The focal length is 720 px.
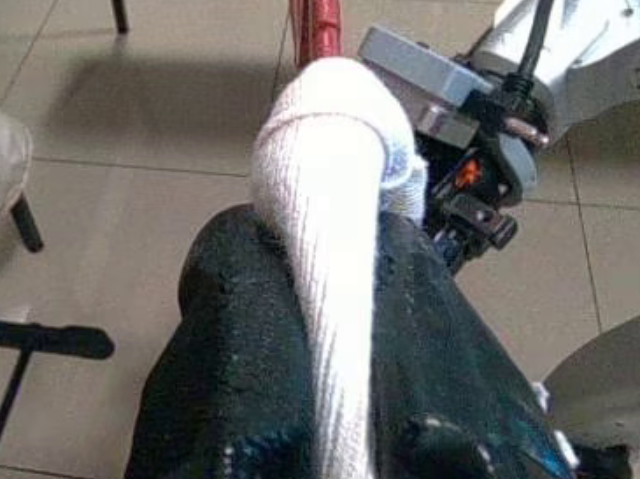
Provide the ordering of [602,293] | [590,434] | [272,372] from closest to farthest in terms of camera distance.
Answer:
[272,372] → [590,434] → [602,293]

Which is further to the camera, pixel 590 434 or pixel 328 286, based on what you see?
pixel 590 434

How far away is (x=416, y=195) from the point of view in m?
0.086

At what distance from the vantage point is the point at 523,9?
31.7 cm

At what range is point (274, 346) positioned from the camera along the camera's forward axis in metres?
0.062

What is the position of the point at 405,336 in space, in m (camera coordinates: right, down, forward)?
(0.007, 0.009, 0.064)

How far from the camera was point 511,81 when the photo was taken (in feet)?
0.910

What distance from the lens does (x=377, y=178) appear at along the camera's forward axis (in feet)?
0.240

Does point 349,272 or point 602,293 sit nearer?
point 349,272

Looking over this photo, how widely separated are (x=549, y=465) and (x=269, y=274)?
2.9 cm

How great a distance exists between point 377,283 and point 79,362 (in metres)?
1.056

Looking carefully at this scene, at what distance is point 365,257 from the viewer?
0.220 ft

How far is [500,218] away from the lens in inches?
11.29

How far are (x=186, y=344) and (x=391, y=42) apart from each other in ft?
0.717

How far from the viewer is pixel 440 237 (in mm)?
284

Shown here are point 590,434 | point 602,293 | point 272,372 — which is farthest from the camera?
point 602,293

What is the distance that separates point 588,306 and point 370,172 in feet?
3.755

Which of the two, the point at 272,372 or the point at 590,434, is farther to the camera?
the point at 590,434

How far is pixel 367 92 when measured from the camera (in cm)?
7.7

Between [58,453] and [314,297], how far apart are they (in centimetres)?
101.5

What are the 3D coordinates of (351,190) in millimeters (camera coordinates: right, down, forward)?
(3, -5, 69)

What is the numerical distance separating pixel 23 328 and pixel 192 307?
107.0 cm

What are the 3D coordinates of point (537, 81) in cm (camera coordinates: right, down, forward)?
(9.1, -6.6, 30.3)
